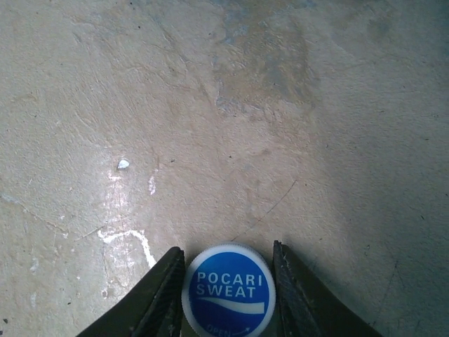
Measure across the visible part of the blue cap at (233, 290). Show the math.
Physical size ≈ 2.9 cm
Endpoints: (182, 290), (274, 290)
Apparent size = 274 - 182 = 92 px
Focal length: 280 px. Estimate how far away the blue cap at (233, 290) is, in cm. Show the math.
Depth = focal length × physical size / apparent size = 280 × 2.9 / 92 = 8.8 cm
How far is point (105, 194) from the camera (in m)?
0.11
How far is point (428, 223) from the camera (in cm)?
9.8
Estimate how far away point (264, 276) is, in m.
0.09
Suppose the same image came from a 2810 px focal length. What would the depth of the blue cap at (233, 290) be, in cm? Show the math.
Depth = focal length × physical size / apparent size = 2810 × 2.9 / 92 = 88.6 cm
